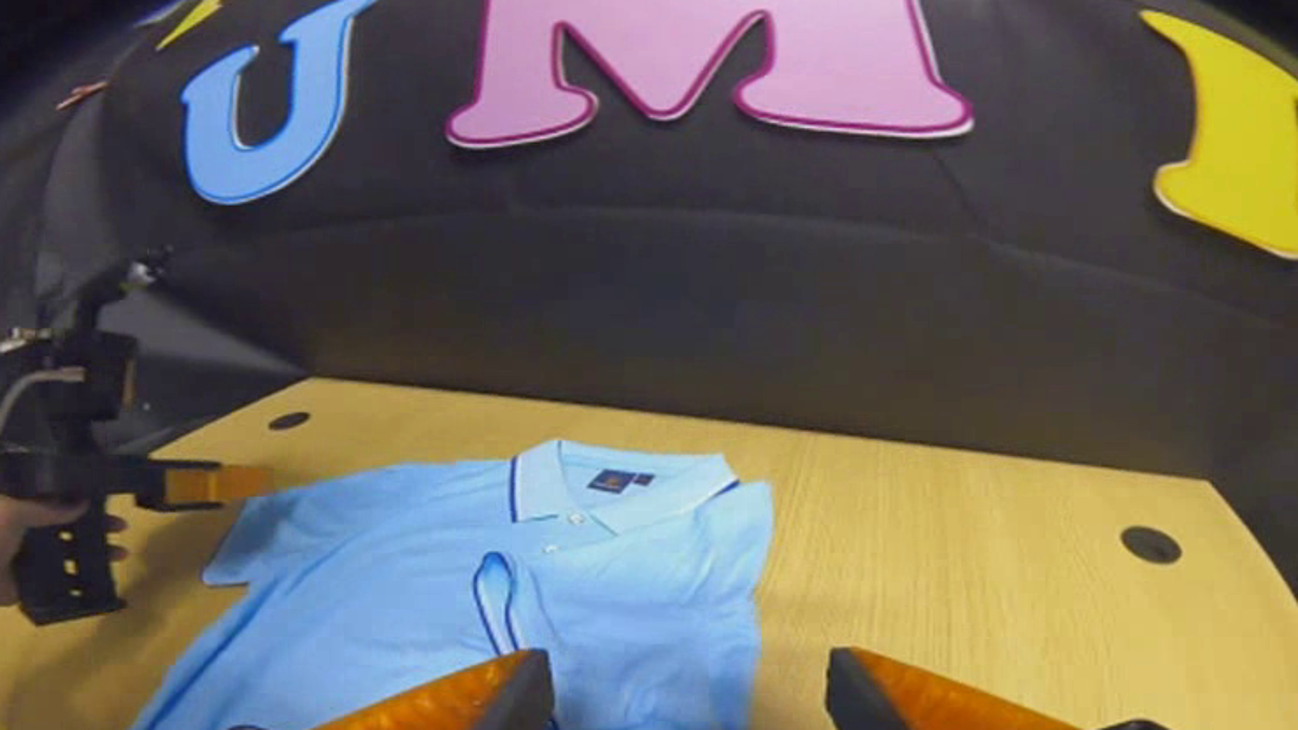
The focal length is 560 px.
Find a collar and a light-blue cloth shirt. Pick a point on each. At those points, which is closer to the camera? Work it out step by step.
Collar: pixel (691, 476), depth ≈ 43.2 cm
Light-blue cloth shirt: pixel (420, 569), depth ≈ 32.3 cm
Compare the depths: 32.3 < 43.2
Answer: light-blue cloth shirt
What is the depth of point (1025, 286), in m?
0.358
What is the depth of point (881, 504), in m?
0.416
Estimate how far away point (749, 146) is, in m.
0.342
